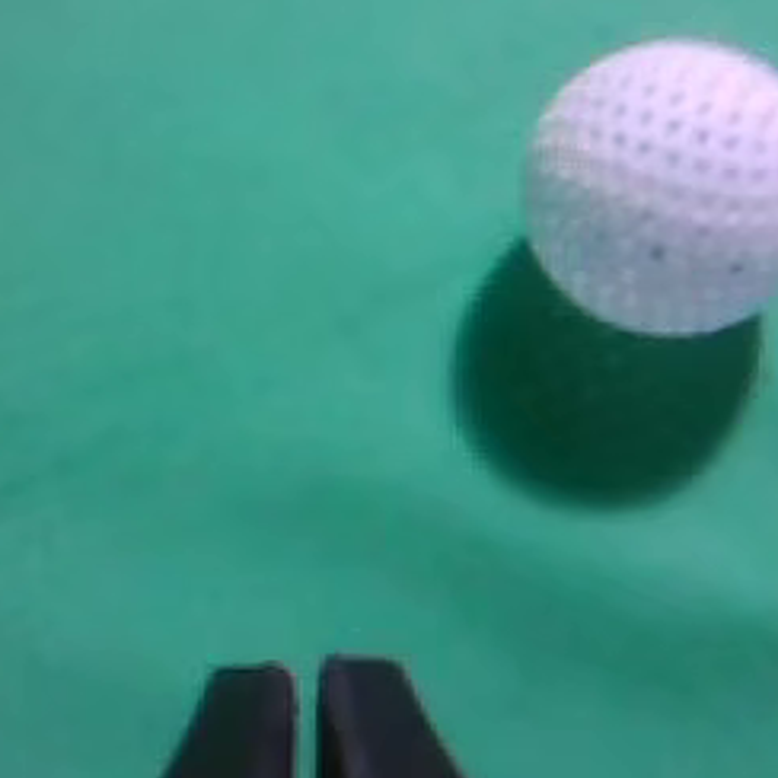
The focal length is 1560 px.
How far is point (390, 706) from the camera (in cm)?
10.8
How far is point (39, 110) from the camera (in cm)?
25.9
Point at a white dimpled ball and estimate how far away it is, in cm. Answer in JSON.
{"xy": [677, 170], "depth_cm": 20.1}
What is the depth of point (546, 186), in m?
0.212
